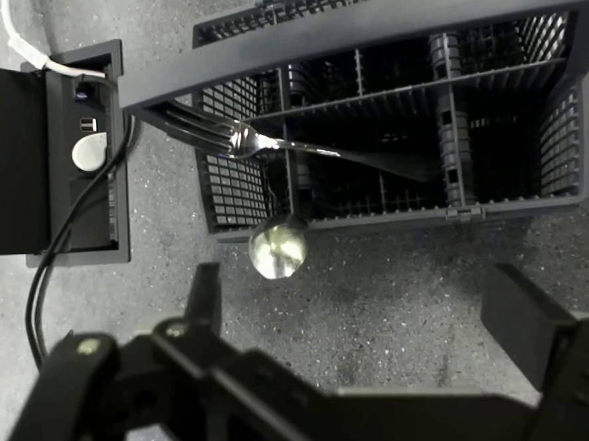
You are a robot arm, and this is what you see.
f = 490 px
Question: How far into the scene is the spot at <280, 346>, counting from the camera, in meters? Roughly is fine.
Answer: 0.43

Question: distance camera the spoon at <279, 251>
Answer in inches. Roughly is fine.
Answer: 11

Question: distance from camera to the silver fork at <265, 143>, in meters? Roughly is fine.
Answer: 0.31

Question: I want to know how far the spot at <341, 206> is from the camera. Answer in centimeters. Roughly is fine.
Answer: 37

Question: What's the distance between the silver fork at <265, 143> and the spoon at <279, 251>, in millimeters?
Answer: 73

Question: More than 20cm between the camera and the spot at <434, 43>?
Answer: yes

